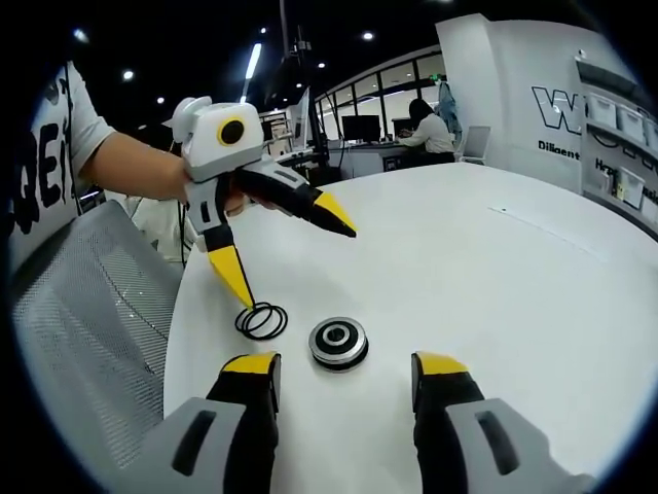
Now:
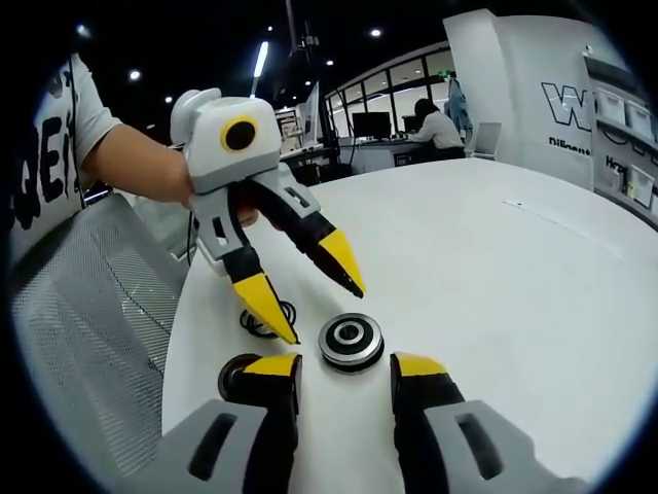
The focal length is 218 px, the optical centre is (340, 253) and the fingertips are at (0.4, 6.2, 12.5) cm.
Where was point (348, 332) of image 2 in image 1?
[335, 335]
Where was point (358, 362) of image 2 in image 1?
[345, 361]
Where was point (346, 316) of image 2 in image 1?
[334, 319]
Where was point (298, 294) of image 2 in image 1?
[290, 298]
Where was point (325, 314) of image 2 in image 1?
[315, 317]
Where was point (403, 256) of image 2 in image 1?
[389, 261]
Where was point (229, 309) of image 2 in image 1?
[225, 311]
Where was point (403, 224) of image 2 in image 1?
[390, 230]
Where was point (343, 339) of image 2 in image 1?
[331, 340]
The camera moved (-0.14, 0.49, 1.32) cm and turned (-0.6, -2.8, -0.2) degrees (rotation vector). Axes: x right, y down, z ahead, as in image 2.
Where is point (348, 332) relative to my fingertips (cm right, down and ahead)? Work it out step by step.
In image 1: (335, 335)
Lens distortion: small
Without the rotation = (335, 335) rotated by (0.6, 2.8, 0.2) degrees = (345, 332)
Disparity in x = 345 − 348 = -3 px, too small to triangulate
Depth by eye ≈ 14.0 cm
Right of the camera ≈ 0.5 cm
Down from the camera ≈ 5.4 cm
Offset = (right, down, depth) − fingertips = (0.5, 5.4, 14.0) − (0.4, 6.2, 12.5) = (0.1, -0.8, 1.5) cm
Is that point where the fingertips would close? maybe
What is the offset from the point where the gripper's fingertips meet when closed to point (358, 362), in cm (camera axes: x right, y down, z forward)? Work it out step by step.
In image 1: (345, 361)
Lens distortion: small
Without the rotation = (345, 361) rotated by (0.6, 2.8, 0.2) degrees = (355, 358)
Disparity in y = 358 − 362 = -4 px, too small to triangulate
Depth by eye ≈ 12.5 cm
Right of the camera ≈ 1.2 cm
Down from the camera ≈ 6.9 cm
Offset = (right, down, depth) − fingertips = (1.2, 6.9, 12.5) − (0.4, 6.2, 12.5) = (0.8, 0.7, 0.0) cm
Is that point where the fingertips would close? yes
